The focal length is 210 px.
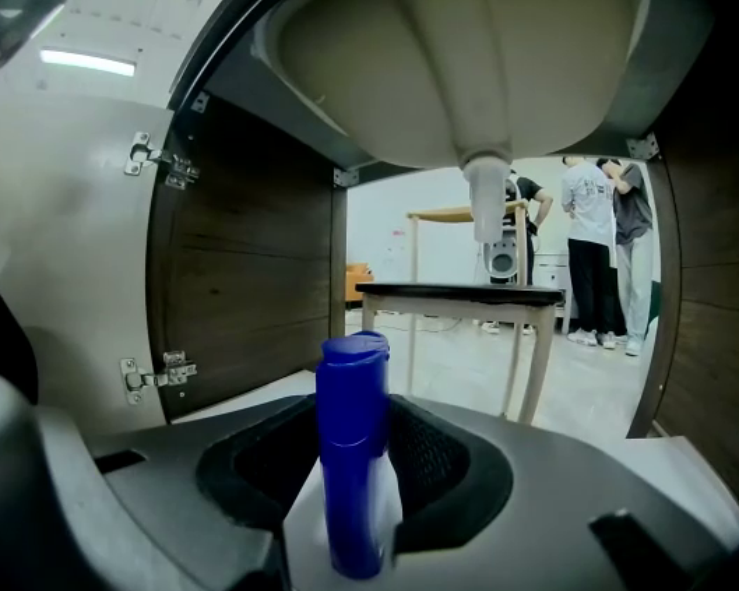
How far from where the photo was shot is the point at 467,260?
96.90 inches

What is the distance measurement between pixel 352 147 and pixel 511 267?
1.585m

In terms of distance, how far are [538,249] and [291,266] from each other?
2.205 m

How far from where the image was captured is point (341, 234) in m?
0.535

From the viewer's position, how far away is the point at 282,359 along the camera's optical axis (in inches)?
15.20

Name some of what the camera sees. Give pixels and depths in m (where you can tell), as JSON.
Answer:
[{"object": "tall blue cap", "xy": [352, 500]}, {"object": "table", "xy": [463, 296], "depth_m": 0.319}]

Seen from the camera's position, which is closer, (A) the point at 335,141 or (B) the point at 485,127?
(B) the point at 485,127

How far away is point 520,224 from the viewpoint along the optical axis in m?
0.514

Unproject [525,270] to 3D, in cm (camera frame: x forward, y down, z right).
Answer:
(53.1, -7.2, 45.1)

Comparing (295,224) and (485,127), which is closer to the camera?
(485,127)

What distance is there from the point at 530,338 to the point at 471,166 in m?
1.763

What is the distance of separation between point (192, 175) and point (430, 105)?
0.319 metres

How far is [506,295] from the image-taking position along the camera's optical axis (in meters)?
0.284

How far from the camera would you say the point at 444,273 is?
2.612 m

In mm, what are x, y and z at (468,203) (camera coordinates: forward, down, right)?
(2421, -1163, 1261)

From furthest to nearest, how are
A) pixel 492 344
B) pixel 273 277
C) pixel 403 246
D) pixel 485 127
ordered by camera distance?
pixel 403 246, pixel 492 344, pixel 273 277, pixel 485 127

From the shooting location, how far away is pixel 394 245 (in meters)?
2.651

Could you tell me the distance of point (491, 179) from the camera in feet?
0.620
